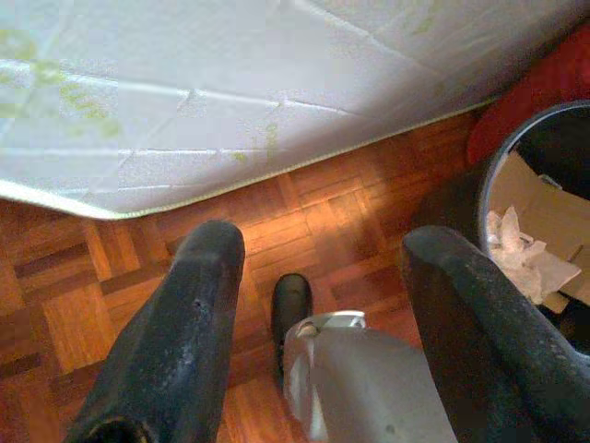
Could you estimate how far the spot at pixel (41,123) is from the camera?
Answer: Its depth is about 23.9 centimeters.
More than 10 centimeters between the camera and the spot at pixel (194,61)? True or false?
Answer: true
From the camera, how far is the spot at pixel (224,79)?
Answer: About 25.8 centimeters.
Estimate depth: the spot at pixel (277,406).
Answer: Approximately 62.6 centimeters.
Tell me how far into the scene the spot at pixel (277,251) sits, measured from the camera.
Answer: It's about 66.0 centimeters away.
